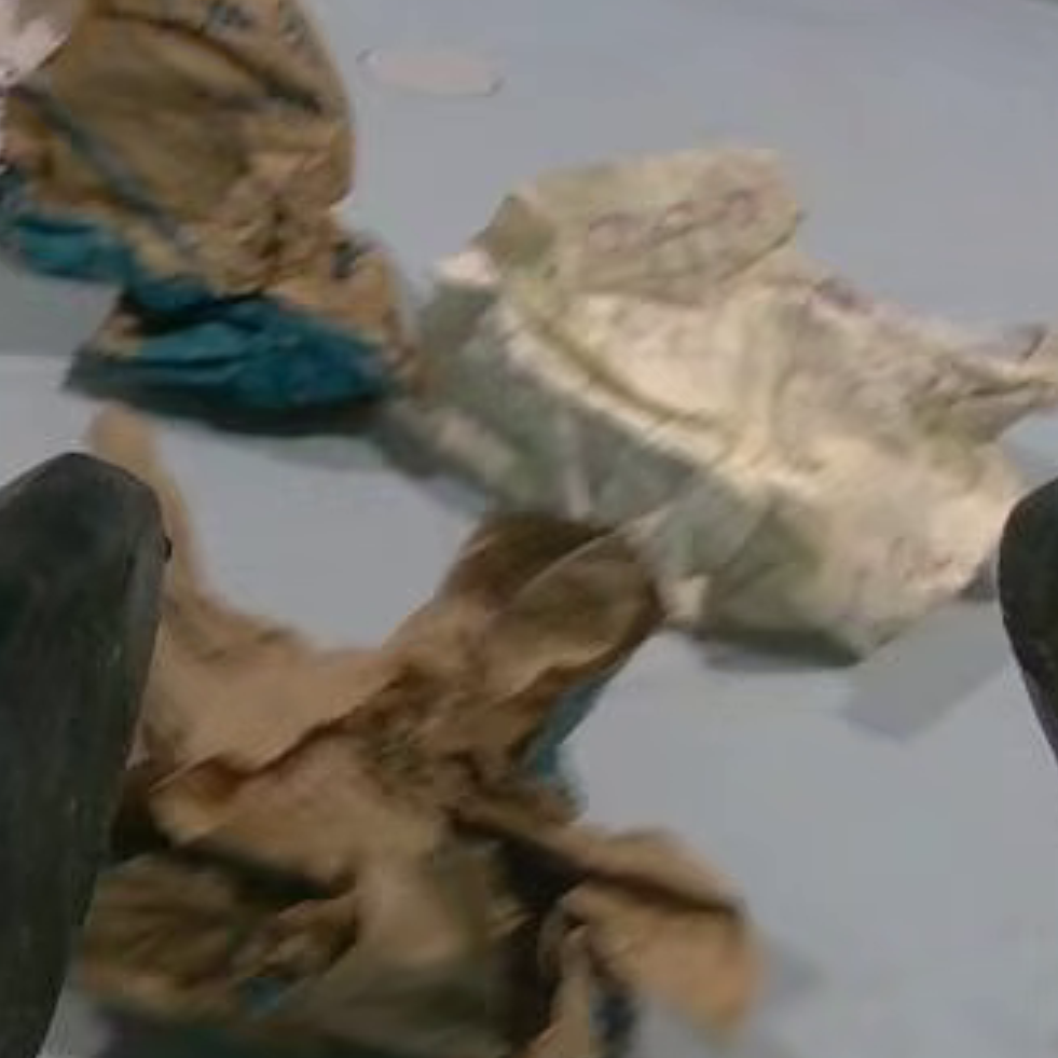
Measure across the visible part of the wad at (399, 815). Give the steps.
Real size ≈ 6.0 cm
Endpoints: (344, 1042), (464, 549)
Apparent size = sqrt((464 - 344)^2 + (1042 - 549)^2) = 507 px
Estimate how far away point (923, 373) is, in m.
0.27
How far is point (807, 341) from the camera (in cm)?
26.9
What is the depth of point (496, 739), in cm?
16.3
